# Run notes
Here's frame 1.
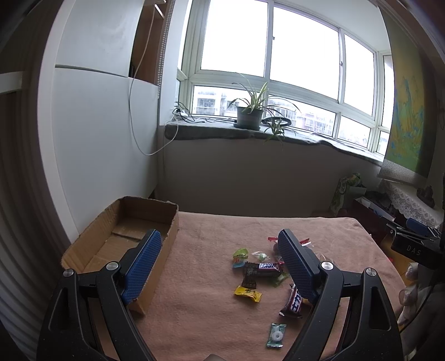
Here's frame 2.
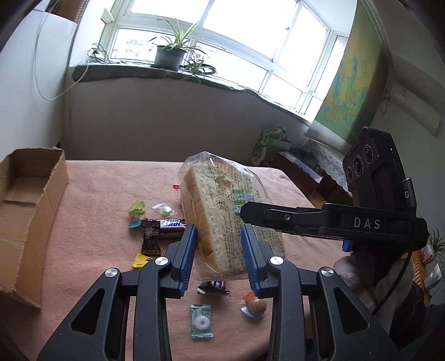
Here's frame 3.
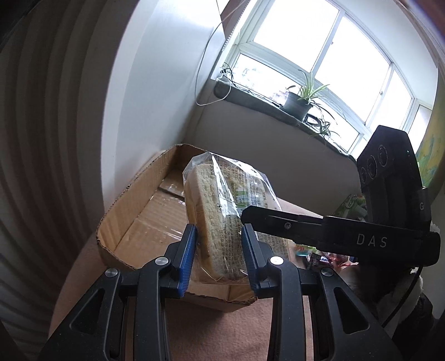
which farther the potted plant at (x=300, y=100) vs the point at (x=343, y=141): The point at (x=343, y=141).
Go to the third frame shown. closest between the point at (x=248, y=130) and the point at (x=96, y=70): The point at (x=96, y=70).
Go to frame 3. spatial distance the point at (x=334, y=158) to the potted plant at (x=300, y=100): 15 inches.
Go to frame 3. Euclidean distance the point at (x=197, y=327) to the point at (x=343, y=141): 81 inches.
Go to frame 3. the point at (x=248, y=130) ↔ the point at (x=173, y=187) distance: 23 inches.
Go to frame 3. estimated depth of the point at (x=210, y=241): 4 inches.
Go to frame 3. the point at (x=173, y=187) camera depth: 12 inches.
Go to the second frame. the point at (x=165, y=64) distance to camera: 24 inches.
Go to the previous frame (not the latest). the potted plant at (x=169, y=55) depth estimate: 23 inches.
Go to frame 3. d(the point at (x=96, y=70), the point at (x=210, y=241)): 7 inches.
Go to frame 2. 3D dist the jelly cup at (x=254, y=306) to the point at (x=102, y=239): 9 inches.
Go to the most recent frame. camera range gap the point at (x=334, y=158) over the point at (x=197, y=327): 26 inches.
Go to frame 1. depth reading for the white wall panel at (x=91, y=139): 12 inches.
